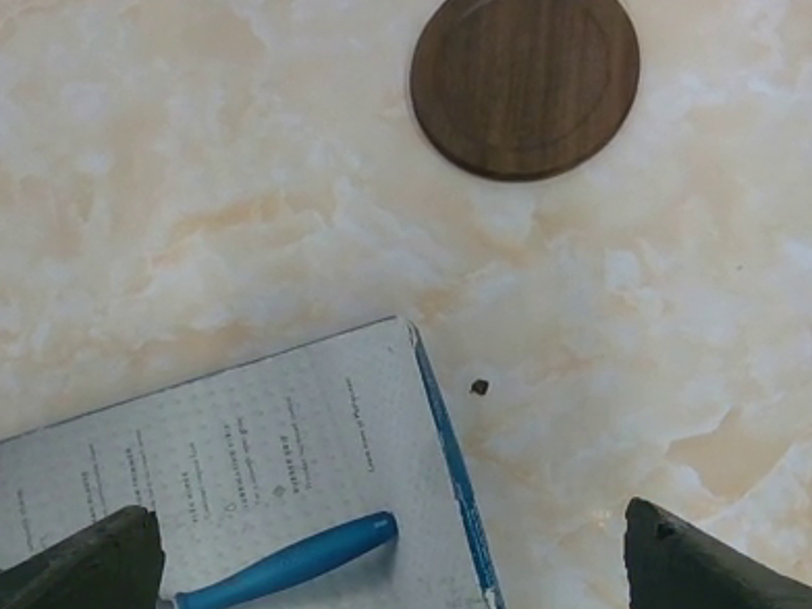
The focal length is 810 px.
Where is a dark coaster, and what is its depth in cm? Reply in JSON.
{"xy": [524, 71], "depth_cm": 32.0}
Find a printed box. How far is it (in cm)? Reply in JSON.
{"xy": [266, 460], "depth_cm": 29.2}
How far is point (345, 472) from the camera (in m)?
0.286
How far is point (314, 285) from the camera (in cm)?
33.2
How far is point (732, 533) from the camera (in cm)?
29.1
